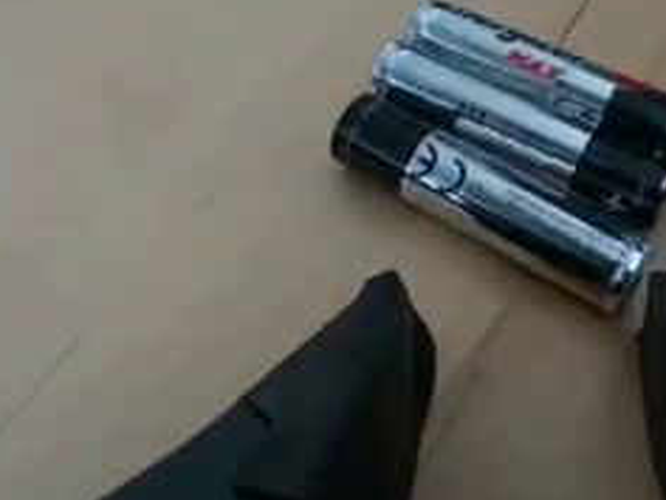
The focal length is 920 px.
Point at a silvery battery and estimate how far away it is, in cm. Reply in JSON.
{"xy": [489, 117], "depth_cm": 11.1}
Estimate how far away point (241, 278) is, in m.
0.107
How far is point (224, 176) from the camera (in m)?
0.114
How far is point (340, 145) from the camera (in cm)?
10.9
